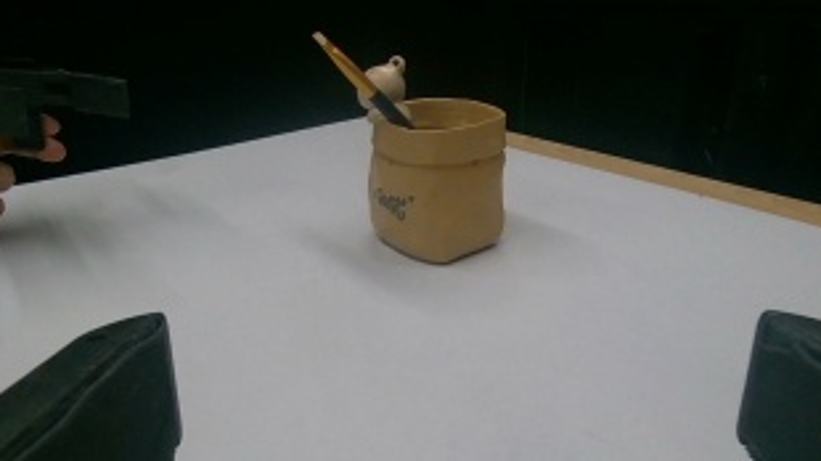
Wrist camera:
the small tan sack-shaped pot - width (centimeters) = 7.6
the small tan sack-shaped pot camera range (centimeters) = 29.8
